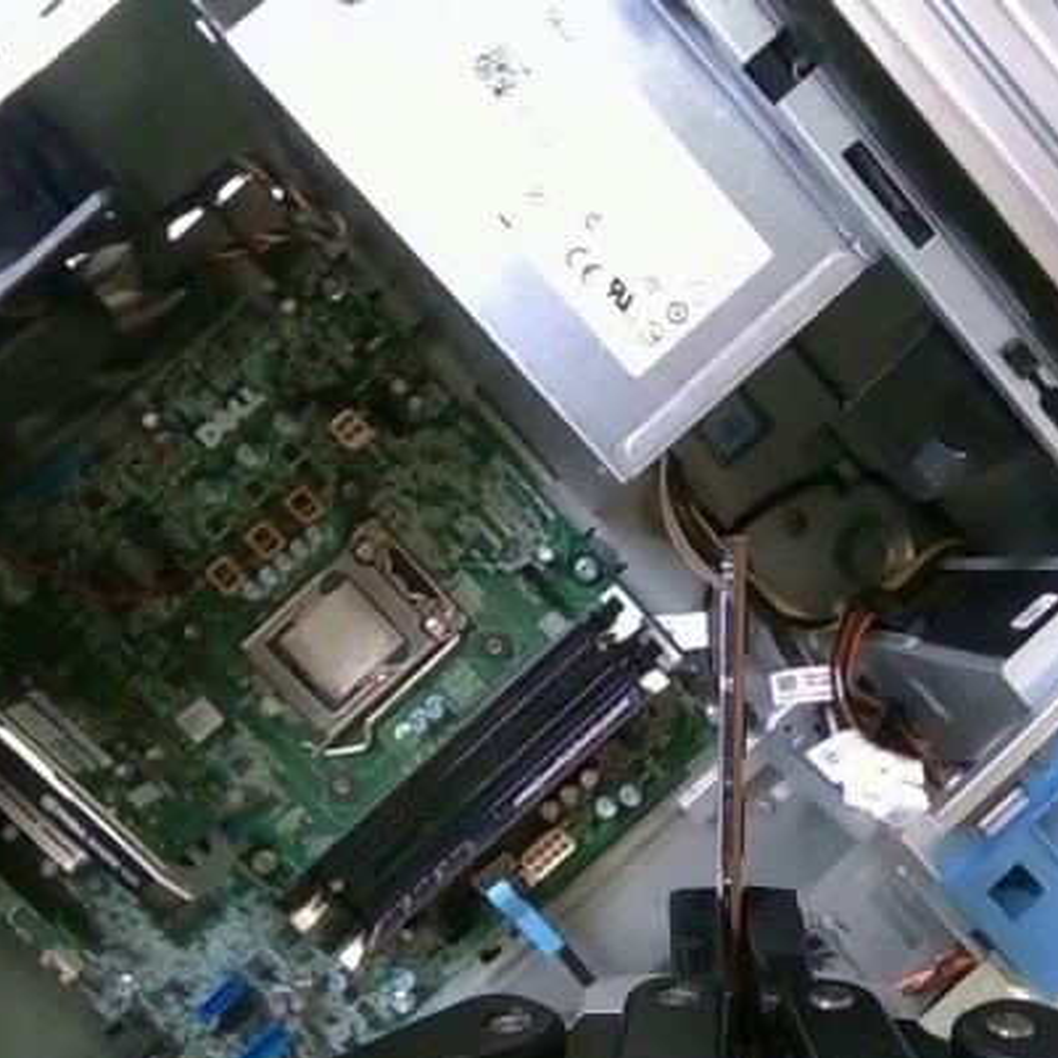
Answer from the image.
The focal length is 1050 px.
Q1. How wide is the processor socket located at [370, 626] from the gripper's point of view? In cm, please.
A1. Maybe 6.6 cm.

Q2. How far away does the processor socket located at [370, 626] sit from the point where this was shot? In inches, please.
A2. Close to 14.6 in.

